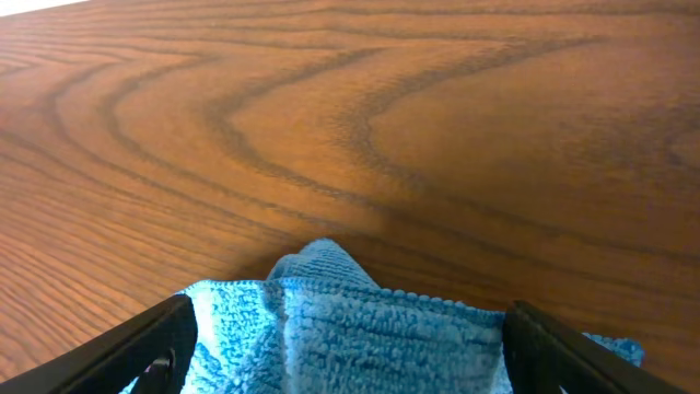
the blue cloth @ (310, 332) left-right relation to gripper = left
